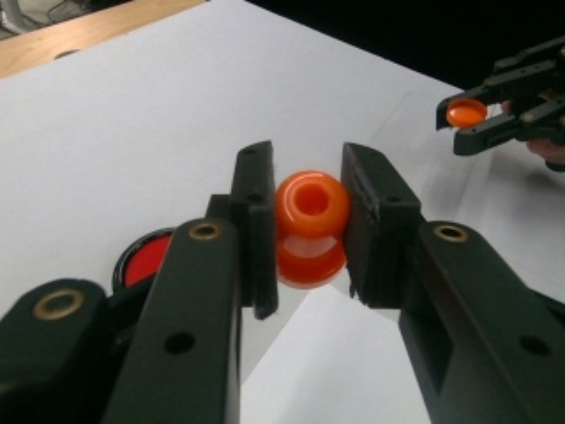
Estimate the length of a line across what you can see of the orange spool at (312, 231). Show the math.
True span ≈ 3.1 cm
Edges: (312, 172), (312, 287)
Span in pixels = 287 − 172 = 115 px
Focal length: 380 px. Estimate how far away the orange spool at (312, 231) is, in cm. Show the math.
Depth = focal length × true span ÷ span in pixels = 380 × 3.1 ÷ 115 = 10.2 cm
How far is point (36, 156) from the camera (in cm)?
27.5
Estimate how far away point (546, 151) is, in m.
0.300
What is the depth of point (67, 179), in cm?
26.6
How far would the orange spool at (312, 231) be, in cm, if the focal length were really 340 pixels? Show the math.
Depth = focal length × true span ÷ span in pixels = 340 × 3.1 ÷ 115 = 9.2 cm
